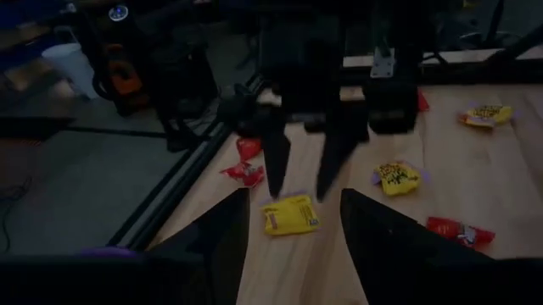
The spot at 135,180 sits 1.914 metres from the camera.
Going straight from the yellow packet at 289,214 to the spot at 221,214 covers 0.335 metres.
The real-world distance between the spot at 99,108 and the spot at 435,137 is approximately 3.389 metres.
